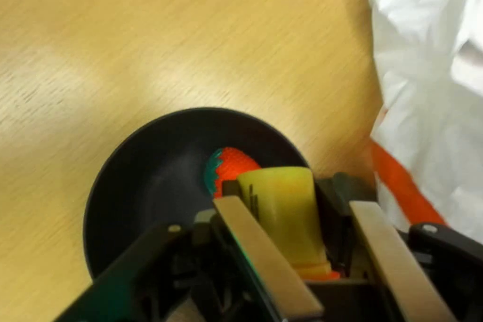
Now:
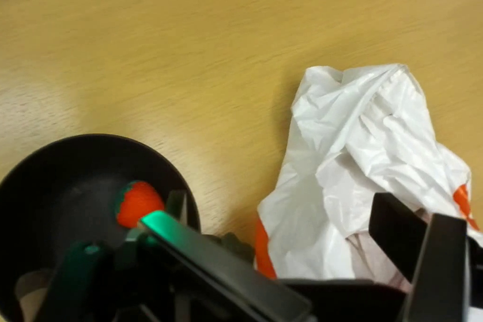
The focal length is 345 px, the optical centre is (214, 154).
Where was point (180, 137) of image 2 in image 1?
[245, 79]
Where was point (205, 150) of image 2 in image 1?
[279, 85]
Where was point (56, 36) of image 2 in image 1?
[60, 3]
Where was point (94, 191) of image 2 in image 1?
[175, 172]
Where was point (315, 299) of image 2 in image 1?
on the gripper
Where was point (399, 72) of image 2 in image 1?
out of view
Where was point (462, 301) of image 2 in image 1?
on the gripper
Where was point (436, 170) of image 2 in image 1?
out of view
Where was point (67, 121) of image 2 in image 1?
[115, 104]
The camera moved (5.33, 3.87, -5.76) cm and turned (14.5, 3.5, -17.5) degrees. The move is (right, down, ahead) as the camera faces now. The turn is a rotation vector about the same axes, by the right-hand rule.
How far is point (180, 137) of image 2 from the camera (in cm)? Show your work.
Same point in image 1: (245, 79)
Lens distortion: small
Without the rotation = (245, 79) rotated by (-14.5, -3.5, 17.5) degrees = (231, 176)
Parallax in x = 231 - 180 = 51 px
Pixels from centre = 231 - 214 = 17 px
Depth = (focal length × move right - pixels from centre × move ahead) / parallax = (345 × 5.33 - 17 × (-5.76)) / 51 = (1838.85 - (-97.92)) / 51 = 1936.77 / 51 = 38.0 cm
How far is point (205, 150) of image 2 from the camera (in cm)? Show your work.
Same point in image 1: (279, 85)
Lens distortion: small
Without the rotation = (279, 85) rotated by (-14.5, -3.5, 17.5) degrees = (261, 191)
Parallax in x = 261 - 205 = 56 px
Pixels from centre = 261 - 214 = 47 px
Depth = (focal length × move right - pixels from centre × move ahead) / parallax = (345 × 5.33 - 47 × (-5.76)) / 56 = (1838.85 - (-270.72)) / 56 = 2109.57 / 56 = 37.7 cm
